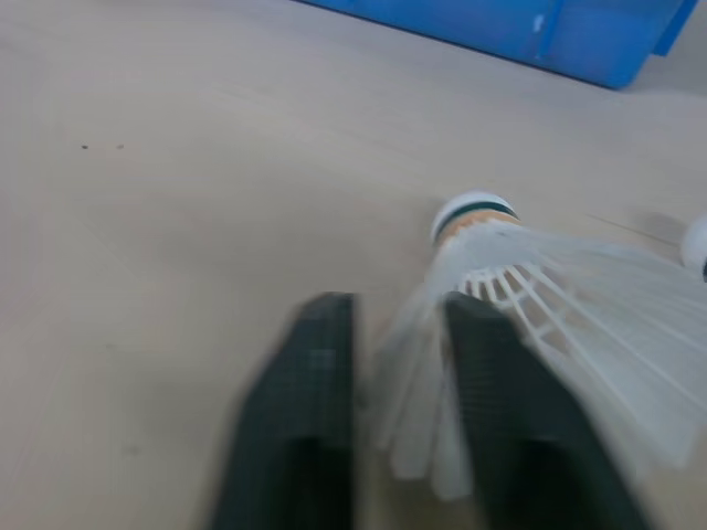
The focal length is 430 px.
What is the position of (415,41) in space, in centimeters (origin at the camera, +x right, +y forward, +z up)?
(3.4, 24.6, 12.8)

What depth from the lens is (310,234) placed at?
0.13m

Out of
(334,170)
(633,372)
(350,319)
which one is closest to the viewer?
(350,319)

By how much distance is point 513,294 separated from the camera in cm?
12.7

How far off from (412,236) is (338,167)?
0.04 meters

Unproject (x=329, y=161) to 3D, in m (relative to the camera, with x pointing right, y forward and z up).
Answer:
(-0.009, 0.156, 0.037)

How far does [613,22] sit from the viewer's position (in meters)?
0.20

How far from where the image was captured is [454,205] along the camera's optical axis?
0.13m

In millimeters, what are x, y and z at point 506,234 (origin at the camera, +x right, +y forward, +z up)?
(44, 126, 9)

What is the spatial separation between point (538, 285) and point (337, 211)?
6.5 cm

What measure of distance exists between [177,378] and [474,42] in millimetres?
230

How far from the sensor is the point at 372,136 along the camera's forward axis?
0.557 ft

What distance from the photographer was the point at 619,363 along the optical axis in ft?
0.38

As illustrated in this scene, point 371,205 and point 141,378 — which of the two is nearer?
point 141,378

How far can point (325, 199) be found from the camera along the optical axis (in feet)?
0.46

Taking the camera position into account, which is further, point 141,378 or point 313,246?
point 313,246

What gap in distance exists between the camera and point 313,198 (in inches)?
5.56

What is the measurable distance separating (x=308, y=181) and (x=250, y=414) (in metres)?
0.10

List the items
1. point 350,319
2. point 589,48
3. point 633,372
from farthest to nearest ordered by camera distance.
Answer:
point 589,48 > point 633,372 > point 350,319

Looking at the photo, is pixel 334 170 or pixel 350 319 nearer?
pixel 350 319

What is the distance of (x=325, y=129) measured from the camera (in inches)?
6.73

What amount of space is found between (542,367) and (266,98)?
0.529 ft
